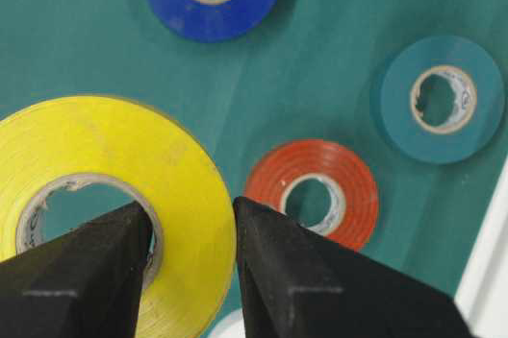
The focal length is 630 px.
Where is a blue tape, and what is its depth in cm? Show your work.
Location: (423, 145)
Opposite edges: (396, 145), (487, 54)
Apparent size = sqrt((487 - 396)**2 + (145 - 54)**2) = 129 px
Physical size ~ 6.7 cm
Depth = focal length * physical size / apparent size = 630 * 6.7 / 129 = 32.7 cm
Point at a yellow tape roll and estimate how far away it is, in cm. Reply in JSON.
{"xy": [75, 142], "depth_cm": 13.6}
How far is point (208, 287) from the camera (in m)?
0.141
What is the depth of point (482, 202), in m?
0.363
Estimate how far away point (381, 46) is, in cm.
34.3
